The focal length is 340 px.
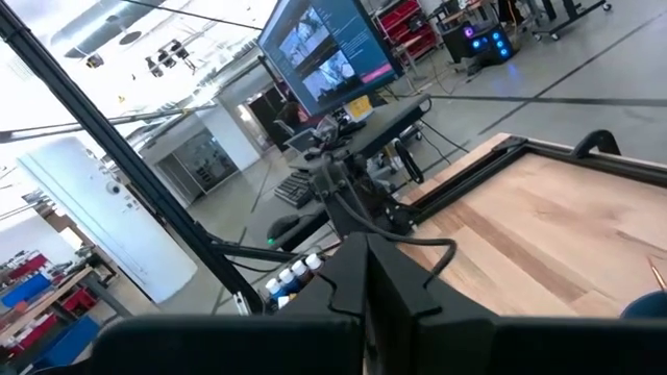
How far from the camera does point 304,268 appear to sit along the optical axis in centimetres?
73.3

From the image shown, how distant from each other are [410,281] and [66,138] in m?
4.829

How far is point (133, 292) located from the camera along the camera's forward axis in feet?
14.628

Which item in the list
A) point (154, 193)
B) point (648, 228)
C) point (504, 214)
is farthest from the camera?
point (154, 193)

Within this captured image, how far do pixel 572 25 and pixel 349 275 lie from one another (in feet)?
17.993

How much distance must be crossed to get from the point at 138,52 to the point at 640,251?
592.3 centimetres

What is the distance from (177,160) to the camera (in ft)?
18.153

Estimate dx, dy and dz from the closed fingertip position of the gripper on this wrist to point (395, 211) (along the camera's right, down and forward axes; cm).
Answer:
(13.7, 3.5, 69.7)

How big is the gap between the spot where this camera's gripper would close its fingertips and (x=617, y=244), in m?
0.510

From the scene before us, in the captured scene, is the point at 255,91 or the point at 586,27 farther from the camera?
the point at 255,91

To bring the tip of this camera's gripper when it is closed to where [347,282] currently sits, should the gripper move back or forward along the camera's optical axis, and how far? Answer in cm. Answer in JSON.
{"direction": "back", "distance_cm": 3.8}

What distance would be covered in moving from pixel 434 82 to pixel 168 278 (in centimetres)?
506.9

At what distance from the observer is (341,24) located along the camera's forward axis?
3.306 feet

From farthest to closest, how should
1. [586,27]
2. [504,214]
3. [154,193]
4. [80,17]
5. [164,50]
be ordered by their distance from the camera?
[164,50] > [586,27] > [80,17] > [154,193] > [504,214]

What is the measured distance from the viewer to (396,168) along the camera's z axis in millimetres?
3215

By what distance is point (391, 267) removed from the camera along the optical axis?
0.079m

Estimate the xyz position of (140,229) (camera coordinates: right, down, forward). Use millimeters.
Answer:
(-2352, 489, 4100)

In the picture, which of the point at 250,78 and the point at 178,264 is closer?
the point at 178,264

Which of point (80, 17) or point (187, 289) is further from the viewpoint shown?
point (187, 289)

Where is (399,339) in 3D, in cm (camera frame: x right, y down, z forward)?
(1.3, 3.0, 6.8)

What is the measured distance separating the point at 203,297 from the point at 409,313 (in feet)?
13.507

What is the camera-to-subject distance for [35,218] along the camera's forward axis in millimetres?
4225

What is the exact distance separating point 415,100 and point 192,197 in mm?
5261

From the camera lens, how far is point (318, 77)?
4.229 ft

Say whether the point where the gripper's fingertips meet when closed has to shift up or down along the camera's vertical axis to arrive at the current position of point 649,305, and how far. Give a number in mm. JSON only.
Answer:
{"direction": "down", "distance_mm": 71}

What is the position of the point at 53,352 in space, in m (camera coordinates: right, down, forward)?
(-2.401, 1.400, 2.886)

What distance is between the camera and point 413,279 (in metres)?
0.073
